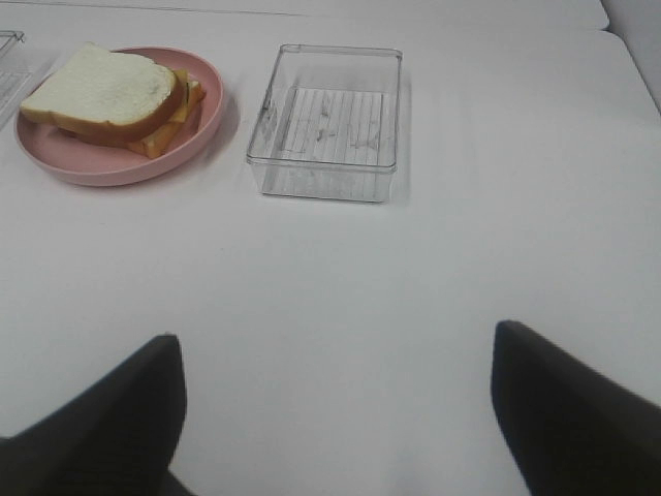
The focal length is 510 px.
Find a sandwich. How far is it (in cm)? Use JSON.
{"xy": [108, 98], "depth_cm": 49.3}
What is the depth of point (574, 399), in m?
0.086
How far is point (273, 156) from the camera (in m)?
0.518
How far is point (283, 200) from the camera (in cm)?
48.0
